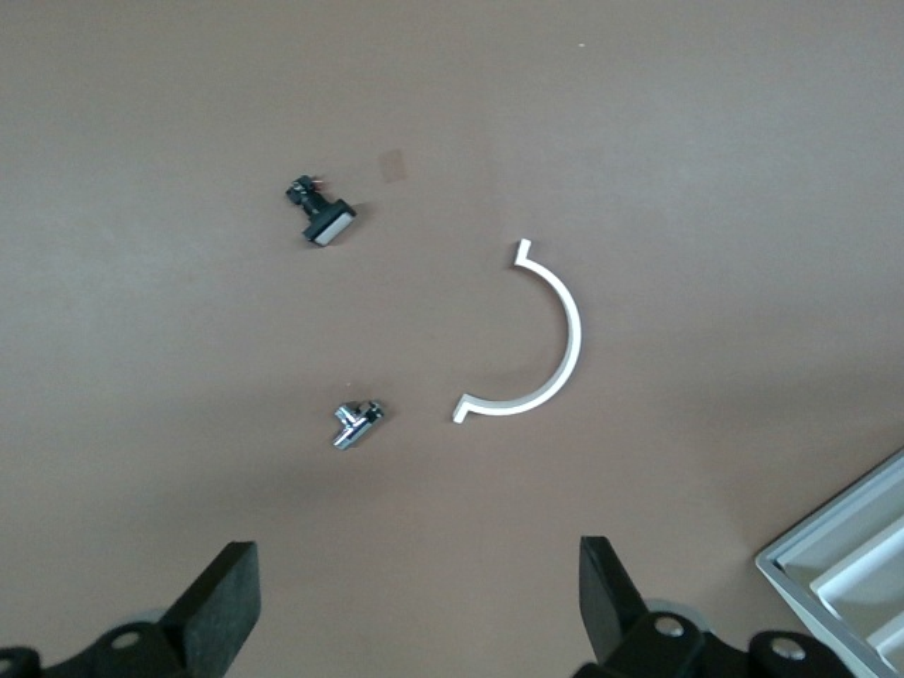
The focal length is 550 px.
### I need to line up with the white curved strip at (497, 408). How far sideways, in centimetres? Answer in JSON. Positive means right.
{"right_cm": 5.2}

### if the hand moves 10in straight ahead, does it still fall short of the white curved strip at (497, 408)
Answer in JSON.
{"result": true}

